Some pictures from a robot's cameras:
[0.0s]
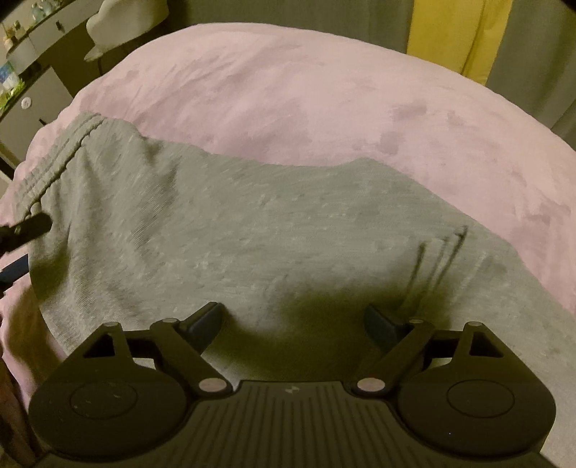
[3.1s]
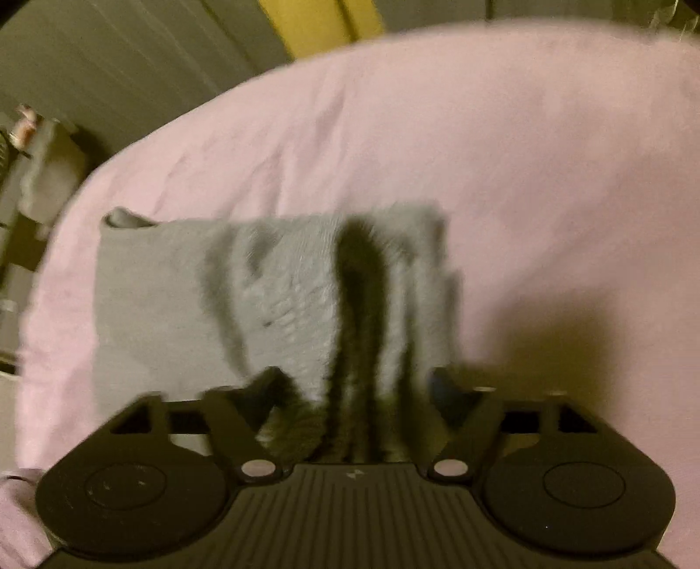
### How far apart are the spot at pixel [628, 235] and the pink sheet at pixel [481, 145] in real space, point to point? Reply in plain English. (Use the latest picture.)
approx 12.9 centimetres

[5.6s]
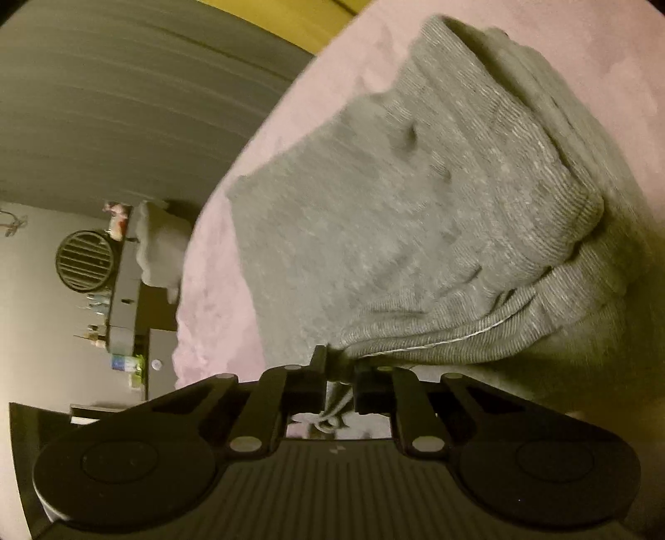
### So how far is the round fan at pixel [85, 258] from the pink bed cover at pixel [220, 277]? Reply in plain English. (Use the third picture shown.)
I get 204.0 centimetres.

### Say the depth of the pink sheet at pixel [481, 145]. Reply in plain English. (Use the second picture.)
Looks like 21.8 centimetres.

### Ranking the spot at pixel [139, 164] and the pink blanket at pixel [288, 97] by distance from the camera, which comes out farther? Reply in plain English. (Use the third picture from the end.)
That's the pink blanket at pixel [288, 97].

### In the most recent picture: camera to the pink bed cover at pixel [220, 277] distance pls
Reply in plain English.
The depth is 46.2 centimetres.

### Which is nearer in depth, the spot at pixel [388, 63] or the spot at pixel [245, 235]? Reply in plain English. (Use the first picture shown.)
Closer: the spot at pixel [245, 235]

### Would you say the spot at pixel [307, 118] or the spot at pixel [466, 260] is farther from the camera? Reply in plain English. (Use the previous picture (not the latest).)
The spot at pixel [307, 118], it's more distant.

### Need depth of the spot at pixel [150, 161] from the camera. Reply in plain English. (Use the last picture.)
The depth is 135.5 centimetres.

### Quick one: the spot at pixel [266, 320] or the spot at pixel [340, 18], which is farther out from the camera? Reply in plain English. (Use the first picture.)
the spot at pixel [340, 18]

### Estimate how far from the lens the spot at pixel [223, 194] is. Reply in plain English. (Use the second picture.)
Close to 29.5 centimetres.

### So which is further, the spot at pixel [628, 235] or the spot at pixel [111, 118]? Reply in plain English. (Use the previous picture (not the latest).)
The spot at pixel [111, 118] is the farther one.

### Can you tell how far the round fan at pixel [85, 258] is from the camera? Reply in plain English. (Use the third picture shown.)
167.9 centimetres or so.

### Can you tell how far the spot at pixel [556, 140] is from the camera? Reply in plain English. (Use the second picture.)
About 19.5 centimetres from the camera.

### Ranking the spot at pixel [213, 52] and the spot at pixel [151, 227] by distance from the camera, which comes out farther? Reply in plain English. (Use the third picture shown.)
My answer is the spot at pixel [151, 227].

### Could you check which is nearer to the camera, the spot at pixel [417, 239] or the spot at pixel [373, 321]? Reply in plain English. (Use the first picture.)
That would be the spot at pixel [373, 321].

